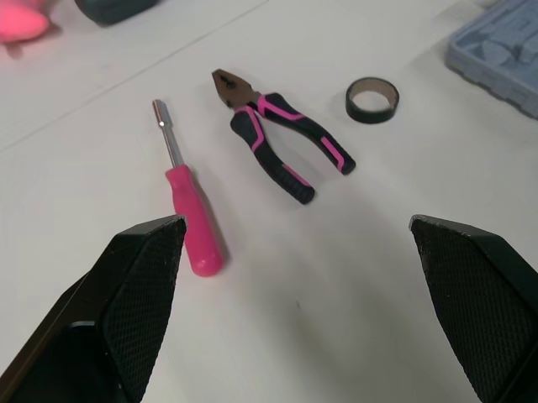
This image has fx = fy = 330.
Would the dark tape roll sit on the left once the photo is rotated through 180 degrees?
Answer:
yes
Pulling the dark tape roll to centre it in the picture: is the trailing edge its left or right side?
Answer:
right
